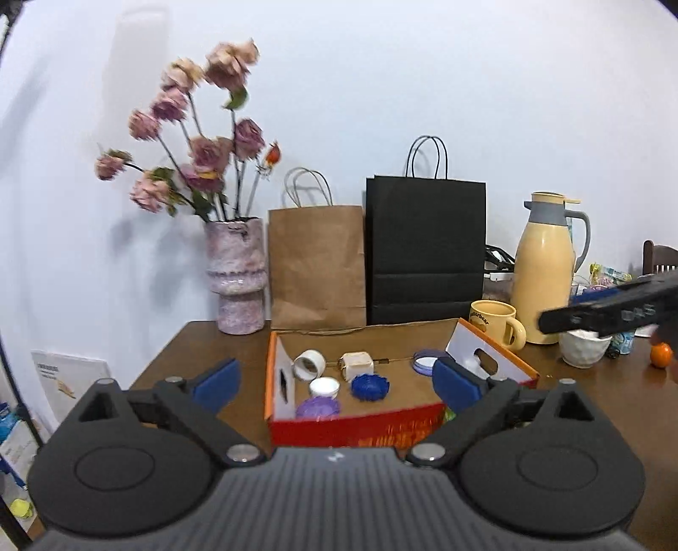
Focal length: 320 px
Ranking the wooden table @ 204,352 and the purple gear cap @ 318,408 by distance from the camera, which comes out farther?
the wooden table
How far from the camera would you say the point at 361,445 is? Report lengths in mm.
approximately 301 millimetres
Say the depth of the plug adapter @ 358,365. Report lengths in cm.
approximately 46.7 centimetres
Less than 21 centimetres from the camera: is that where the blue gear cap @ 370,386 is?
nope
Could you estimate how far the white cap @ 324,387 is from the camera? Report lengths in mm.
approximately 432 millimetres
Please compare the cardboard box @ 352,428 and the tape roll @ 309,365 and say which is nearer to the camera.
the cardboard box
